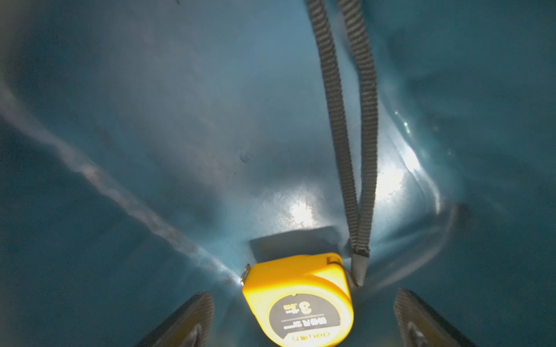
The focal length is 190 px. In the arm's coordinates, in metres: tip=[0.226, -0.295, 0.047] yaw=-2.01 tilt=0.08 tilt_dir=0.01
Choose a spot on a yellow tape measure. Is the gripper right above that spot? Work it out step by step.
Yellow tape measure: pixel (298, 303)
Where the gripper would land: (290, 281)
Offset right in the picture ~ 0.005 m
Offset up in the picture ~ -0.012 m
Picture right, in the arm's axes = (cos(yaw), sin(yaw)) = (cos(-2.01), sin(-2.01)) = (-0.425, -0.905)
Picture up, in the arm's axes = (-sin(yaw), cos(yaw)) = (0.905, -0.425)
Move = offset right * picture right + offset up * picture up = 0.005 * (-0.425, -0.905) + (-0.012) * (0.905, -0.425) = (-0.013, 0.001) m
Goal = tip + move = (0.226, -0.295) + (-0.013, 0.001) = (0.213, -0.294) m
Distance to move = sqrt((-0.013)**2 + 0.001**2) = 0.013 m
Lined up (within 0.02 m)? 0.013 < 0.02, so yes
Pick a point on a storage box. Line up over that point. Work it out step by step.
Storage box: pixel (180, 135)
Where the gripper would land: (290, 281)
Offset right in the picture ~ -0.057 m
Offset up in the picture ~ 0.066 m
Picture right, in the arm's axes = (cos(yaw), sin(yaw)) = (cos(-2.01), sin(-2.01)) = (-0.425, -0.905)
Picture up, in the arm's axes = (-sin(yaw), cos(yaw)) = (0.905, -0.425)
Move = offset right * picture right + offset up * picture up = -0.057 * (-0.425, -0.905) + 0.066 * (0.905, -0.425) = (0.084, 0.024) m
Goal = tip + move = (0.226, -0.295) + (0.084, 0.024) = (0.310, -0.271) m
Distance to move = sqrt(0.084**2 + 0.024**2) = 0.087 m
Lined up before the move (within 0.02 m)? 0.087 >= 0.02, so no
